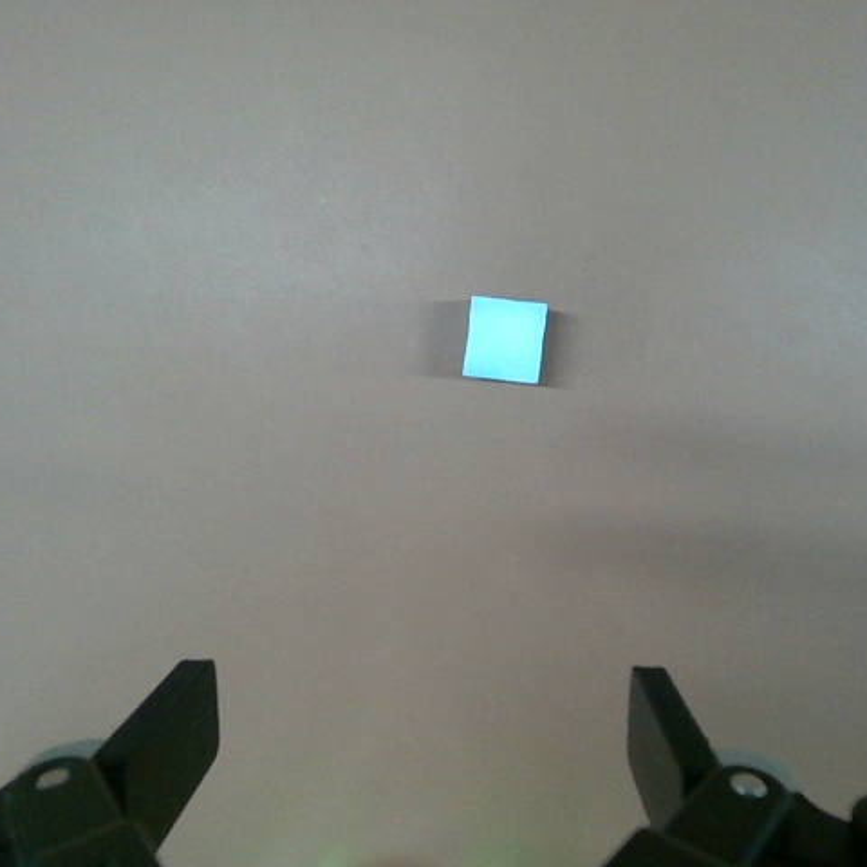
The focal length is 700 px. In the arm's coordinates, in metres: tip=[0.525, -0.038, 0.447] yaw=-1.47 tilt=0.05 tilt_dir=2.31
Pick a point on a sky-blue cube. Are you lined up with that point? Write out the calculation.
Sky-blue cube: pixel (504, 338)
Going straight down, the gripper lands at: (479, 450)
Error right in the image ~ 0.023 m
Error up in the image ~ 0.094 m
Image right, in the arm's axes = (cos(yaw), sin(yaw)) = (cos(-1.47), sin(-1.47)) = (0.101, -0.995)
Image up, in the arm's axes = (-sin(yaw), cos(yaw)) = (0.995, 0.101)
Move = error right * image right + error up * image up = 0.023 * (0.101, -0.995) + 0.094 * (0.995, 0.101) = (0.096, -0.013) m
Target = tip + move = (0.525, -0.038) + (0.096, -0.013) = (0.621, -0.051) m
Length of the move = sqrt(0.096**2 + (-0.013)**2) = 0.097 m
Lined up (within 0.02 m)? 0.097 >= 0.02, so no
